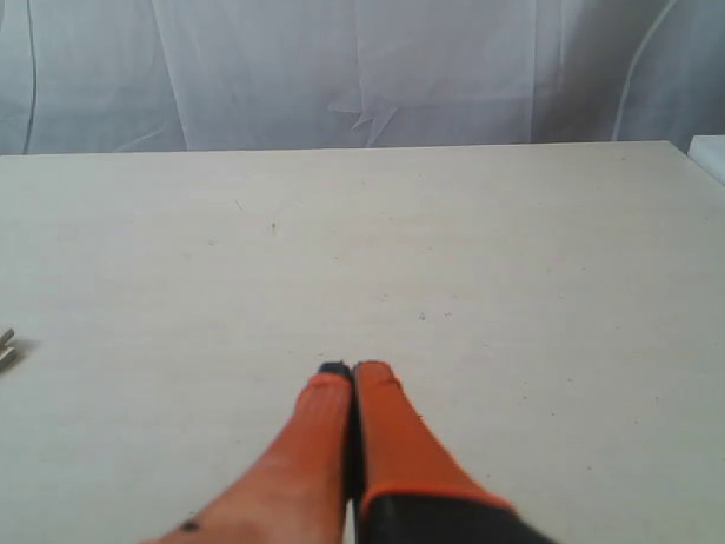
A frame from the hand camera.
1. What's the camera depth reading for point (x=0, y=72), in cm? Round it.
78
2. What's the camera depth reading for point (x=549, y=58), in cm? Round it.
74
3. What's the camera depth reading for point (x=344, y=97), in cm? Round it.
78
4. What's the camera depth reading for point (x=159, y=351), in cm? Round it.
40
5. What's the camera depth reading for point (x=432, y=351), in cm? Round it.
39
